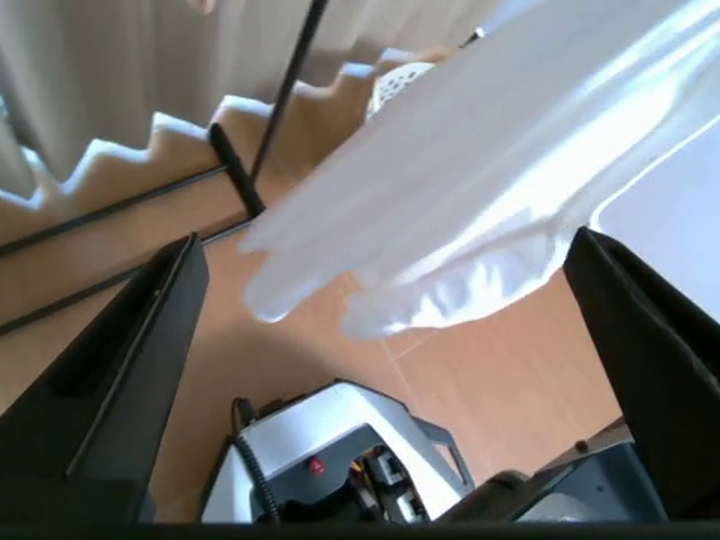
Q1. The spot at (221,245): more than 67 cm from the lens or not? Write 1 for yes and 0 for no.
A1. 1

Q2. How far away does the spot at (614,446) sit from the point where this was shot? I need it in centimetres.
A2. 43.8 cm

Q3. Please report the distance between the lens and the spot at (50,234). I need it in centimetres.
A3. 113.4 cm

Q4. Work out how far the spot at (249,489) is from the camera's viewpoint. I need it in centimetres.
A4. 91.6 cm

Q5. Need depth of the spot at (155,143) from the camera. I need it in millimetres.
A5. 1292 mm

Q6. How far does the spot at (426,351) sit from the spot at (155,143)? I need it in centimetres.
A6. 93.5 cm

